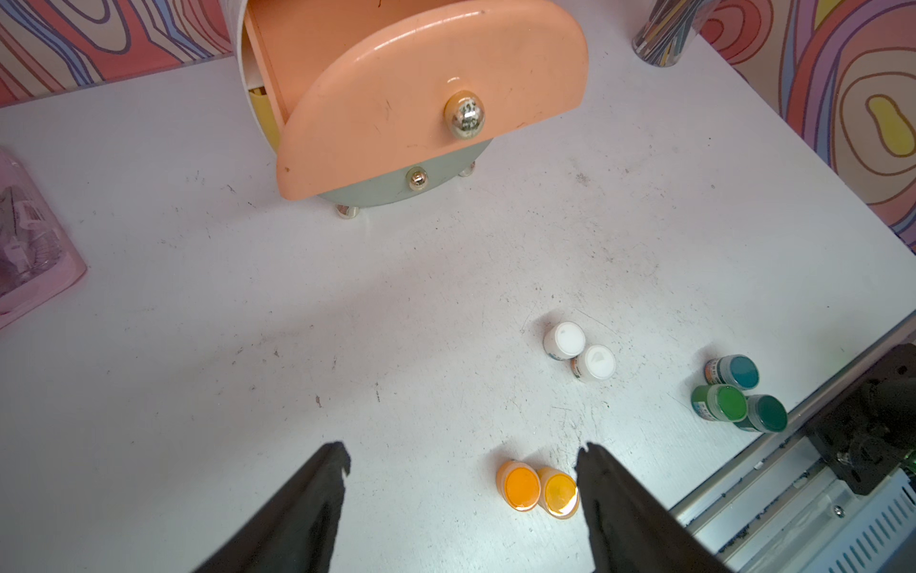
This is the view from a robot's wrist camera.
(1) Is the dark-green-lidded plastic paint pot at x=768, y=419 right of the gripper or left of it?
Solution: right
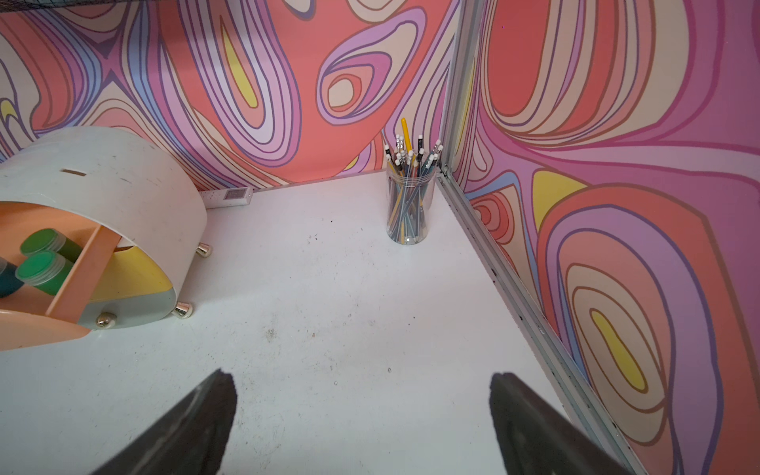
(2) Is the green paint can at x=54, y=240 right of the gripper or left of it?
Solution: left
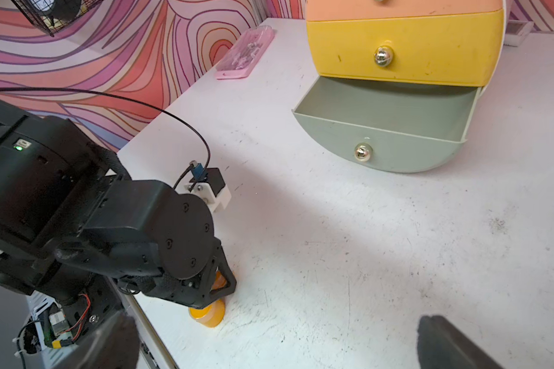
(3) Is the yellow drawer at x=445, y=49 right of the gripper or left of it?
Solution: right
